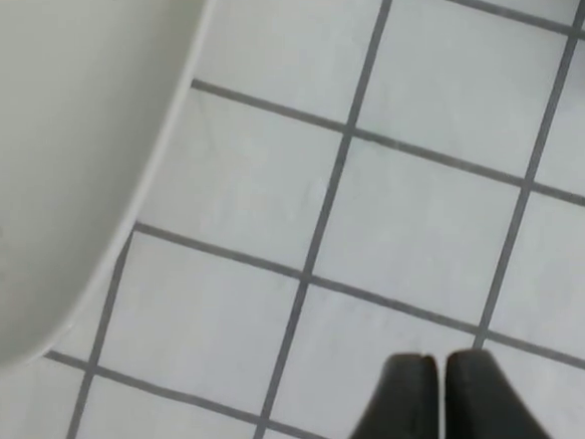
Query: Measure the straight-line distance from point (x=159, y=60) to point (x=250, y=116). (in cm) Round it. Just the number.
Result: 3
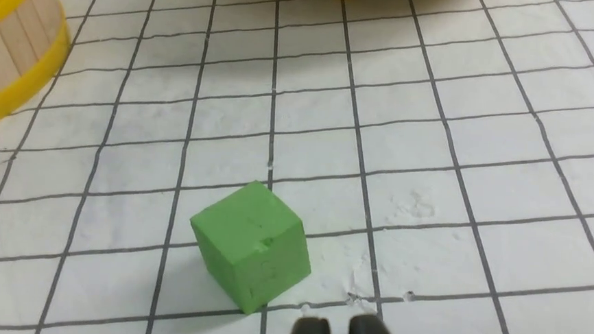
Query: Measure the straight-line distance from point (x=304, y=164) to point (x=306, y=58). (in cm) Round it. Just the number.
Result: 11
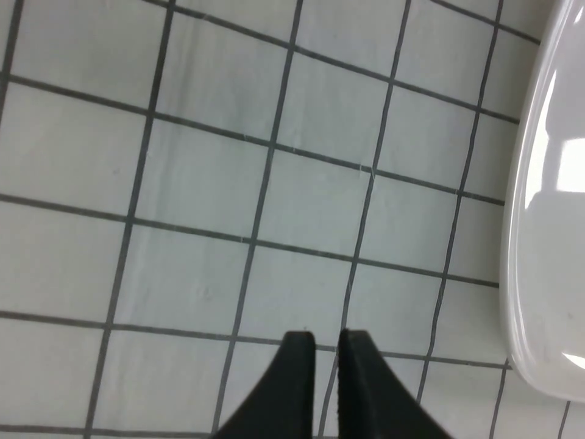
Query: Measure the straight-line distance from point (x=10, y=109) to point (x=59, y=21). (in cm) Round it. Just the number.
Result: 3
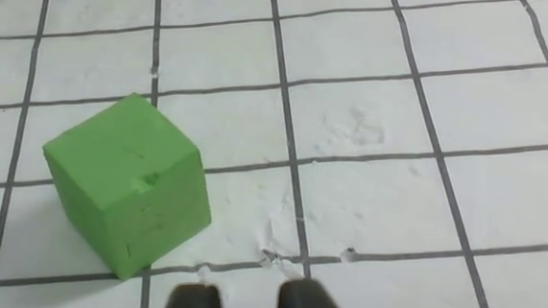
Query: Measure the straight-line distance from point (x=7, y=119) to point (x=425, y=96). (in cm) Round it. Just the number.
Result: 15
